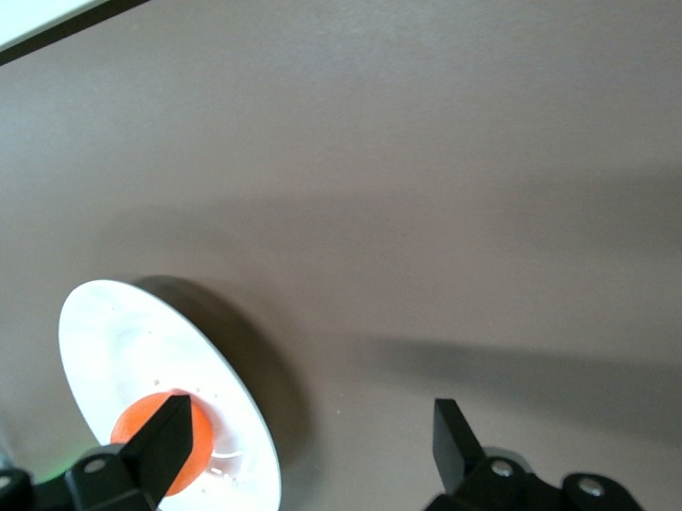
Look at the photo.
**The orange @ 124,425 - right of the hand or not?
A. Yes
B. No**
B

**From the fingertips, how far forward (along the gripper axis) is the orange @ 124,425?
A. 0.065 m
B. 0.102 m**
B

